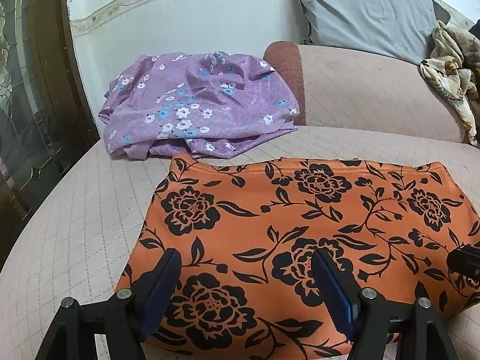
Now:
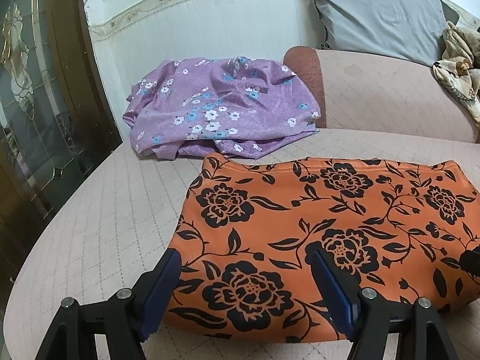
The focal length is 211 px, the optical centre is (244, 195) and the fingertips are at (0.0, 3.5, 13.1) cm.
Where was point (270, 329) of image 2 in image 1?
[232, 348]
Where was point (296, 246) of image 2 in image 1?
[263, 257]
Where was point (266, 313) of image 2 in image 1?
[227, 332]
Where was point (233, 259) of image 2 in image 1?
[195, 271]
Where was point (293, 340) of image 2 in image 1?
out of view
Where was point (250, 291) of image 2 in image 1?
[211, 307]
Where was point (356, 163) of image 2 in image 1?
[334, 164]
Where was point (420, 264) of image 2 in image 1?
[400, 277]
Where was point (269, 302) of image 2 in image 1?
[230, 320]
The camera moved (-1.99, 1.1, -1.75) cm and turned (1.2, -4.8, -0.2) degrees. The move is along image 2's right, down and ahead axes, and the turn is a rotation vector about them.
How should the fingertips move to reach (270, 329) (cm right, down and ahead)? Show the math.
In image 1: (232, 348)
Lens distortion: too large to triangulate
Depth by eye ≈ 14.3 cm
Right of the camera ≈ 2.1 cm
Down from the camera ≈ 10.6 cm
From the fingertips = (right, down, depth) − fingertips = (2.1, 10.6, 14.3) − (0.0, 3.5, 13.1) = (2.1, 7.1, 1.2) cm
Between the fingers? no
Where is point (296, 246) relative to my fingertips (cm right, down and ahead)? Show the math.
In image 1: (263, 257)
Lens distortion: small
With the camera's turn undone = (263, 257) rotated by (-1.2, 4.8, 0.2) degrees = (281, 263)
Shift in y = 263 − 246 = 17 px
Pixels from centre = 263 − 195 = 68 px
Depth = (focal length × move down − pixels from centre × move ahead) / shift = (211 × 1.1 − 68 × (-1.75)) / 17 = (232.1 − (-119)) / 17 = 351.1 / 17 = 20.7 cm
Right of the camera ≈ 5.3 cm
Down from the camera ≈ 5.1 cm
From the fingertips = (right, down, depth) − fingertips = (5.3, 5.1, 20.7) − (0.0, 3.5, 13.1) = (5.3, 1.6, 7.6) cm
Between the fingers? no
